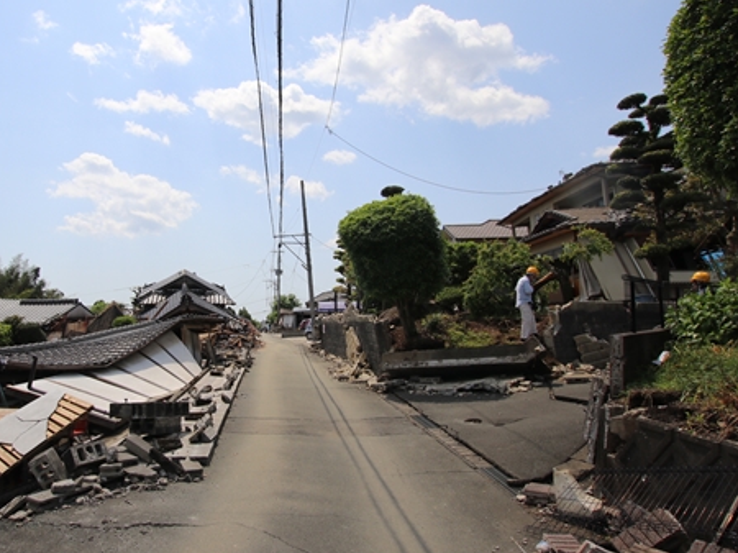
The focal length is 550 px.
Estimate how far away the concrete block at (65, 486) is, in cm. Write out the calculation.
Edge pixels: (50, 488), (79, 487)
True size: about 32.2 cm
Apparent size = sqrt((79 - 50)^2 + (488 - 487)^2) = 29 px
Distance from the camera = focal length * true size / apparent size = 550 * 32.2 / 29 = 610.7 cm
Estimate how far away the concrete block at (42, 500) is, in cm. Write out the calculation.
Edge pixels: (25, 505), (62, 498)
True size: about 38.4 cm
Apparent size = sqrt((62 - 25)^2 + (505 - 498)^2) = 38 px
Distance from the camera = focal length * true size / apparent size = 550 * 38.4 / 38 = 555.8 cm
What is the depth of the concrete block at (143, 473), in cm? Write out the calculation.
Edge pixels: (124, 469), (157, 473)
True size: about 40.1 cm
Apparent size = sqrt((157 - 124)^2 + (473 - 469)^2) = 33 px
Distance from the camera = focal length * true size / apparent size = 550 * 40.1 / 33 = 668.3 cm
